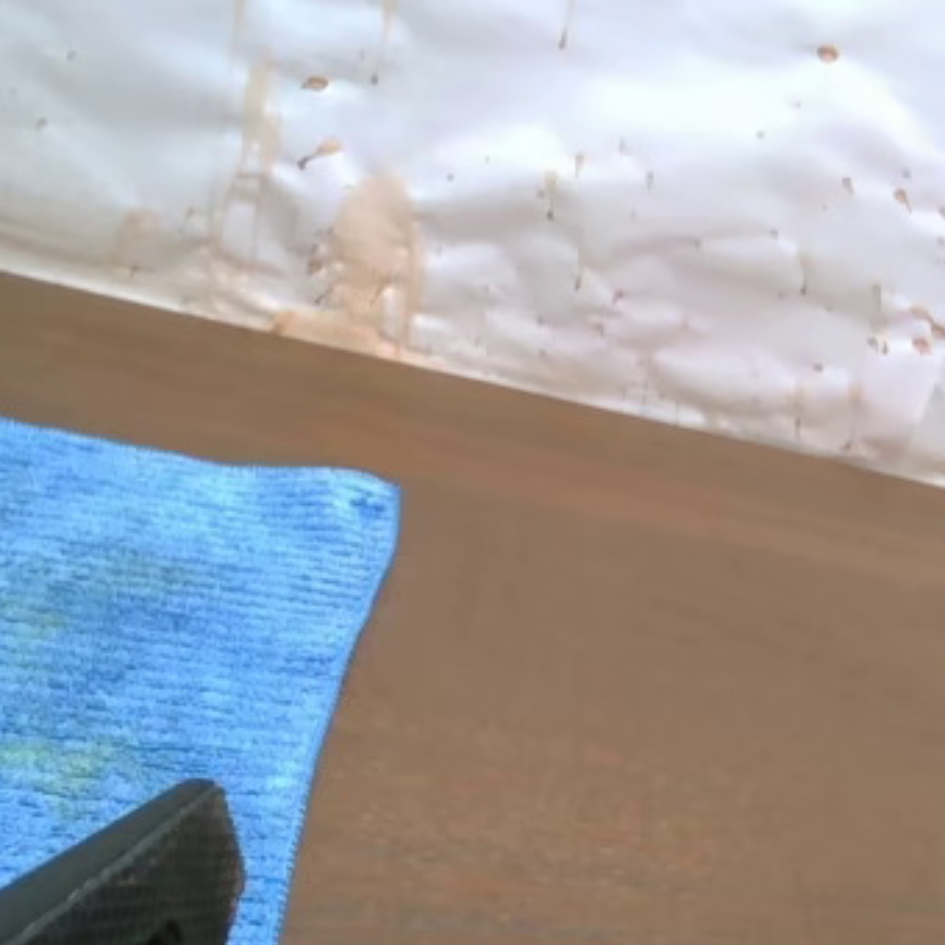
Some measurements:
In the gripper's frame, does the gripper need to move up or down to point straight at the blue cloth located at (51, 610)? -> down
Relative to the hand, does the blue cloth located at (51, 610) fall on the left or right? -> left
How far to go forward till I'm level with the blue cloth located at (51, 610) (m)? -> 0.192
